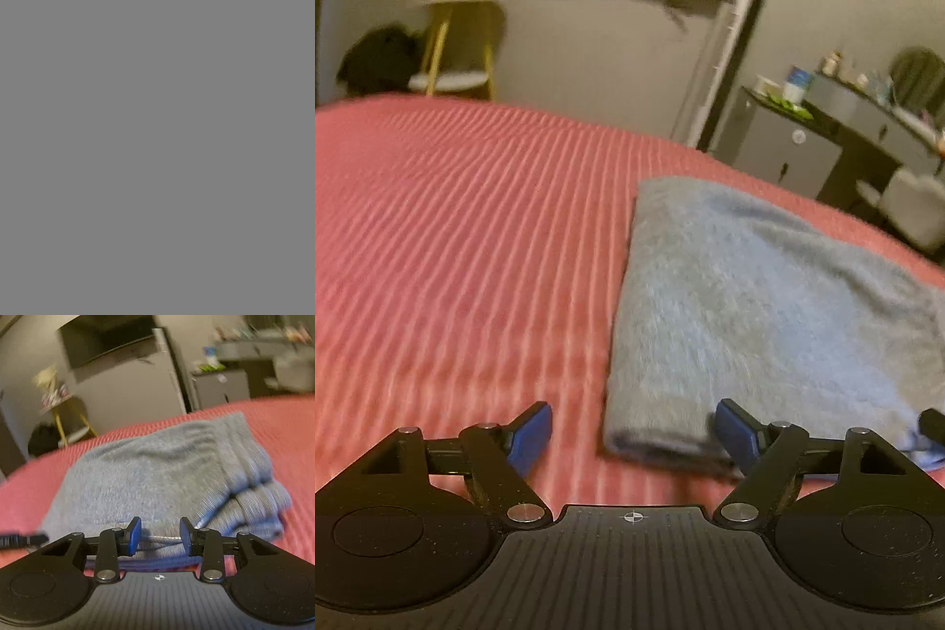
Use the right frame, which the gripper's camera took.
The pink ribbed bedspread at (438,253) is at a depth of 0.242 m.
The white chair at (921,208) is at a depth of 1.028 m.
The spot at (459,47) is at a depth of 1.280 m.
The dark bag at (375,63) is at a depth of 1.010 m.
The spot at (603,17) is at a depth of 1.249 m.
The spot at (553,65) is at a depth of 1.424 m.
